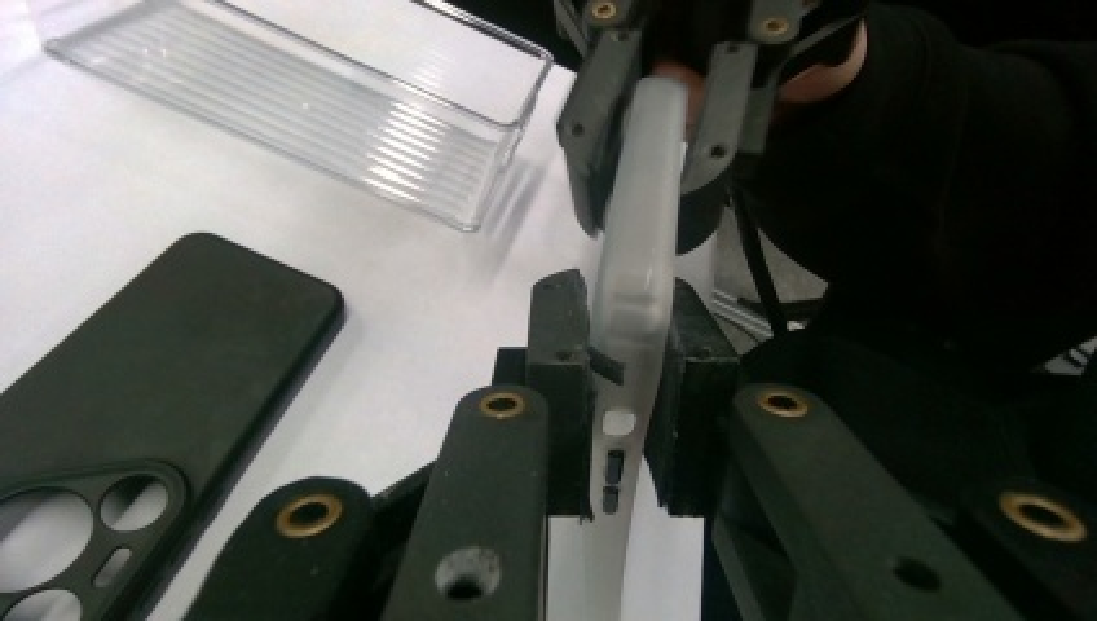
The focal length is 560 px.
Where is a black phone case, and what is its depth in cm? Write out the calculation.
Position in the image: (151, 402)
Opposite edges: (36, 363), (227, 492)
Size in pixels = sqrt((227 - 36)**2 + (492 - 363)**2) = 230 px
Real size ~ 8.0 cm
Depth = focal length * real size / size in pixels = 560 * 8.0 / 230 = 19.5 cm
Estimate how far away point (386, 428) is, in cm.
23.3
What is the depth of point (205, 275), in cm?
23.7
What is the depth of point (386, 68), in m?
0.392
